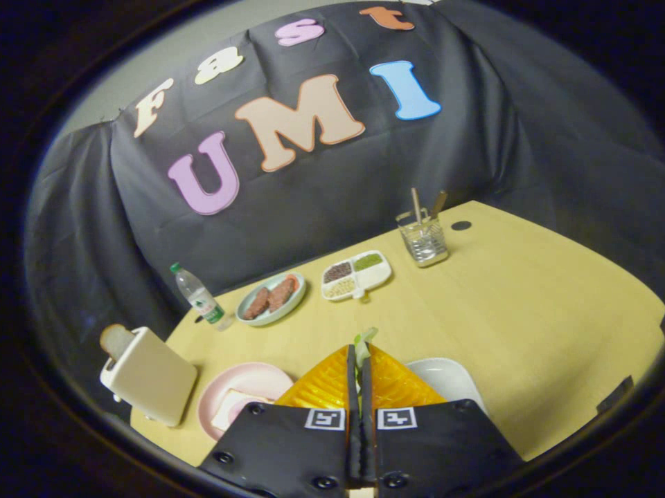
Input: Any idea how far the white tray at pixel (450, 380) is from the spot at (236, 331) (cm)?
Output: 49.7 cm
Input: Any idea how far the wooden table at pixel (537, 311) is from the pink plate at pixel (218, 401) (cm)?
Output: 51.8 cm
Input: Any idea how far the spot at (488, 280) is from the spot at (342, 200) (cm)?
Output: 55.9 cm
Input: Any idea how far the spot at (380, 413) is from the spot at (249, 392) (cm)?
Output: 32.8 cm
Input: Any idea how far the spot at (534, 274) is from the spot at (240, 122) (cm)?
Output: 95.6 cm
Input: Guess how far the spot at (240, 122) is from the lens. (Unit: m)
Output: 0.644 m
